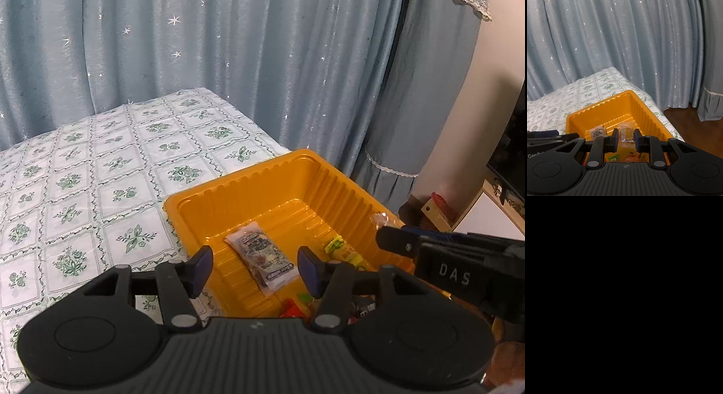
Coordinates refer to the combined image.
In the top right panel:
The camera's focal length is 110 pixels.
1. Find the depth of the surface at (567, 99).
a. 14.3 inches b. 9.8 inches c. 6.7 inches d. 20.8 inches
d
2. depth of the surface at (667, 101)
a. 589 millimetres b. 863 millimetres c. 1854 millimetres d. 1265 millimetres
d
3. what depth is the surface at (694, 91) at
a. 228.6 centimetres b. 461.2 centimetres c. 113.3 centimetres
c
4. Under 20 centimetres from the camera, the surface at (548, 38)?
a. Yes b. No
b
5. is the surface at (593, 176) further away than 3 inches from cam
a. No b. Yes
a
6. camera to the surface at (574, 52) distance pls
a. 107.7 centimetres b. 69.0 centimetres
b
